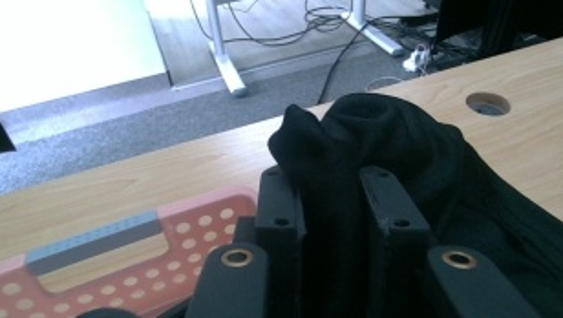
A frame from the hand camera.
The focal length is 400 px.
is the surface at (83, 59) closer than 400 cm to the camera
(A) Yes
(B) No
A
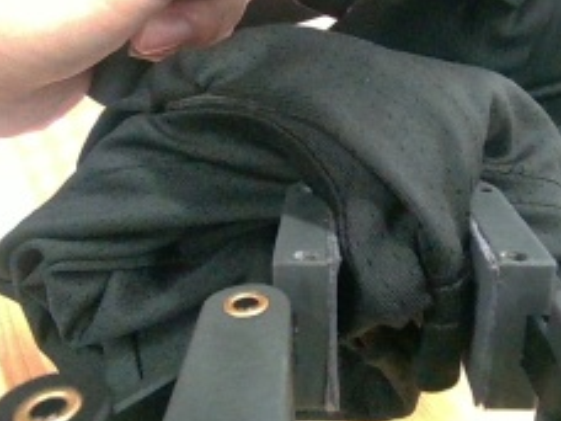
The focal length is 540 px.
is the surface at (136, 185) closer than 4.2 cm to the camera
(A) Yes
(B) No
B
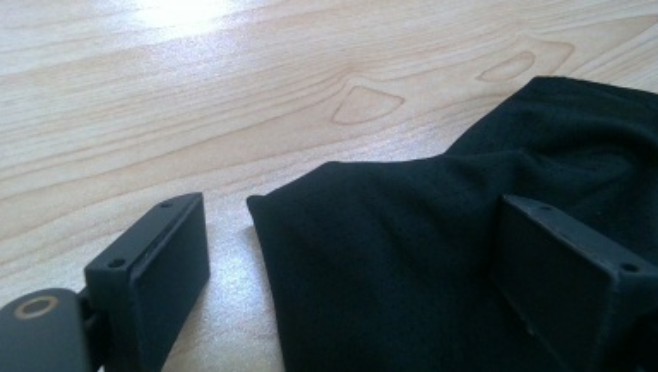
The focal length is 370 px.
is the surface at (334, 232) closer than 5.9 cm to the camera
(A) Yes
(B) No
B
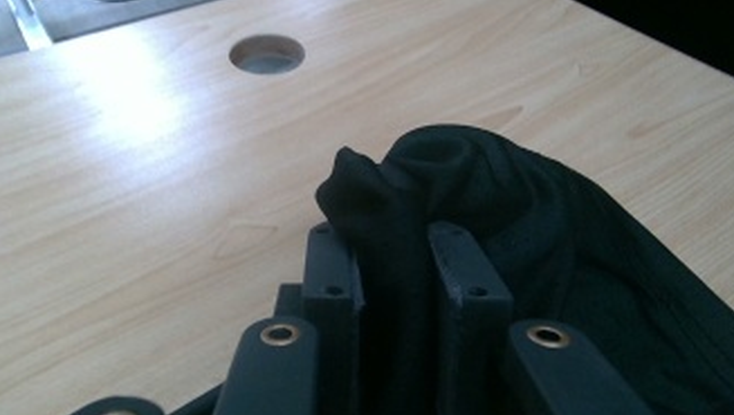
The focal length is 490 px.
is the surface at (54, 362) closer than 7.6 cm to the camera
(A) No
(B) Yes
A
